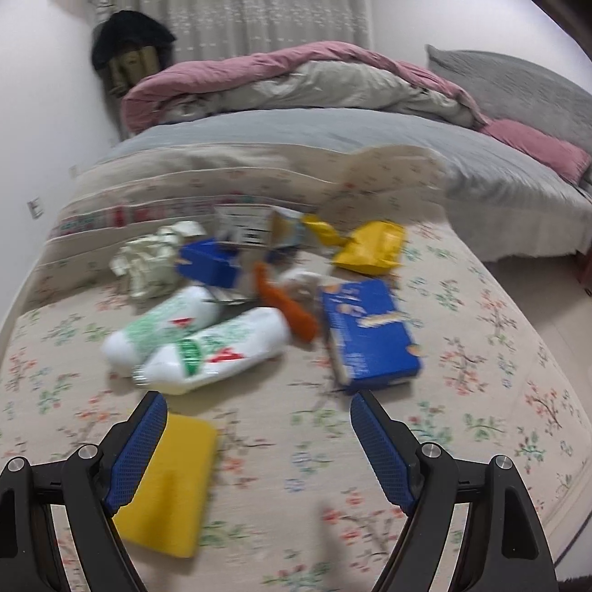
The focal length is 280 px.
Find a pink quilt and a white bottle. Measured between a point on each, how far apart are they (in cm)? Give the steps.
Pink quilt: pixel (142, 107), depth ≈ 67.2 cm
White bottle: pixel (223, 350), depth ≈ 19.5 cm
Difference across the image ≈ 80.8 cm
Depth difference = 67.2 − 19.5 = 47.7 cm
Total distance = √(difference across the image² + depth difference²) = √(80.8² + 47.7²) = 93.8 cm
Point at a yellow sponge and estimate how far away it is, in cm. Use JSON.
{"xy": [162, 518], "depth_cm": 11.6}
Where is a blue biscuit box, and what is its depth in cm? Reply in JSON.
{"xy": [372, 348], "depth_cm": 18.6}
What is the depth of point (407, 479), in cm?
6.1
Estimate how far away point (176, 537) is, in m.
0.110
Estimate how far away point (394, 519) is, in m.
0.127
